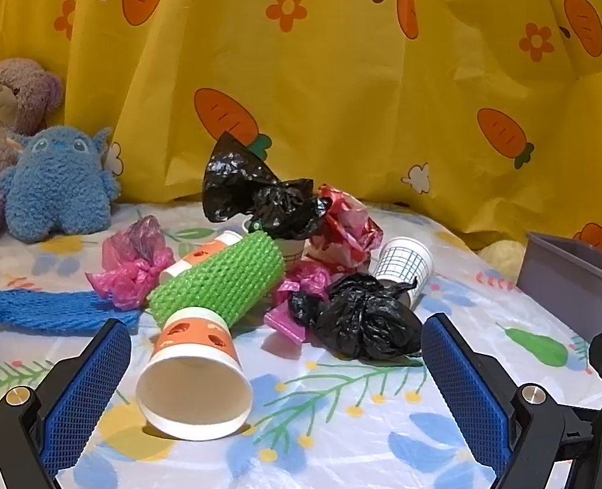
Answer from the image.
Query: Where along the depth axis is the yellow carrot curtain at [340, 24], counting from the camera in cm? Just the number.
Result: 48.2
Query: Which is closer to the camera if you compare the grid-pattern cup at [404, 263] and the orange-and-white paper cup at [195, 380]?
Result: orange-and-white paper cup
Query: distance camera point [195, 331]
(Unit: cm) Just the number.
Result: 21.9
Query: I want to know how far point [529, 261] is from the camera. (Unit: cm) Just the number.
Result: 43.4
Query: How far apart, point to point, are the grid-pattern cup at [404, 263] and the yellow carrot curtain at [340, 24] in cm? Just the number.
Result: 38.2
